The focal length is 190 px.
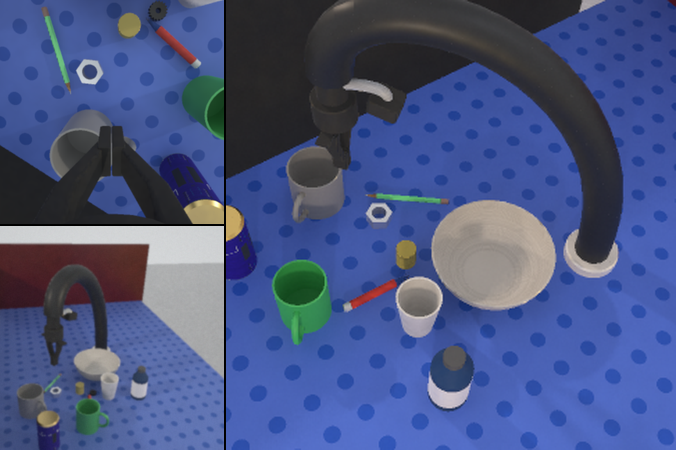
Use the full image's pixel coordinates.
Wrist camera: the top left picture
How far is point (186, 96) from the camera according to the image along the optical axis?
31.1 centimetres

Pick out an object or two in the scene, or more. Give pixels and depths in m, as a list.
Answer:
- gear [161,10]: 0.280 m
- can [195,196]: 0.260 m
- pencil [56,46]: 0.303 m
- marker [175,44]: 0.292 m
- mug [79,140]: 0.358 m
- nut [83,75]: 0.310 m

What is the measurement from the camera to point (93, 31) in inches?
11.89

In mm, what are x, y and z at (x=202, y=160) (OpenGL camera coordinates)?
(173, -90, -369)

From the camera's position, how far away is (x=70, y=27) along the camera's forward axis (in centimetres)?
30.1

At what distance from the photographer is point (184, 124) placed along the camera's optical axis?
0.348m

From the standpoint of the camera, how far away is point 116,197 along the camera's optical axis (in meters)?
0.399

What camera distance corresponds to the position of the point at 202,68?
0.316 meters

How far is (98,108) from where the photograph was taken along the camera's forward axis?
0.343m

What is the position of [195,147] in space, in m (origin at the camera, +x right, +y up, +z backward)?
(0.157, -0.063, -0.361)

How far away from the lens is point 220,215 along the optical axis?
255mm
